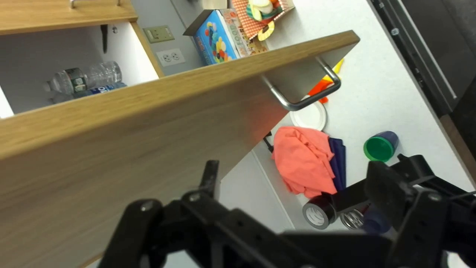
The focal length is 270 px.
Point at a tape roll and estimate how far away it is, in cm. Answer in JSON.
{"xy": [319, 213], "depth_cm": 106.2}
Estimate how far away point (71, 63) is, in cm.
79.9
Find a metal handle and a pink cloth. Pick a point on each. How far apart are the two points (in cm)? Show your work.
Metal handle: pixel (291, 106), depth ≈ 26.2 cm
Pink cloth: pixel (303, 155), depth ≈ 105.2 cm
Difference in the image plane ≈ 22.4 cm
Depth difference = 105.2 − 26.2 = 79.0 cm
Total distance = √(difference in the image plane² + depth difference²) = √(22.4² + 79.0²) = 82.1 cm
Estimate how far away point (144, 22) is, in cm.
109.6
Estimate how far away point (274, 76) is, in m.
0.247
